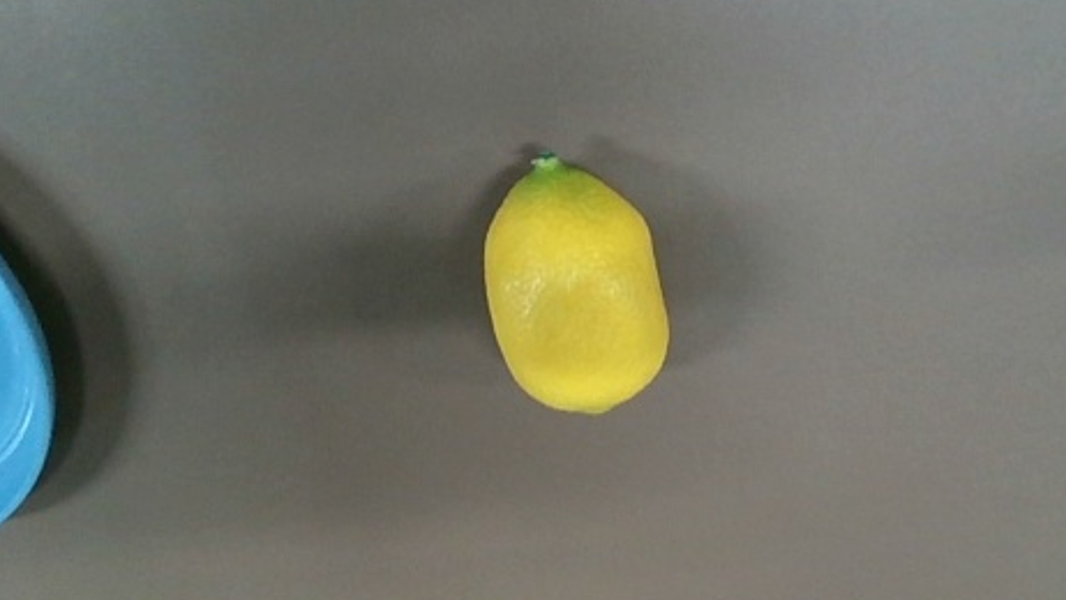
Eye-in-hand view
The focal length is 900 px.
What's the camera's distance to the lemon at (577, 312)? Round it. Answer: Close to 11 in.
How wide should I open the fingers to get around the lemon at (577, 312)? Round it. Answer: 2 in wide.
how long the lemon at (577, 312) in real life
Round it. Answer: About 4 in, I think.
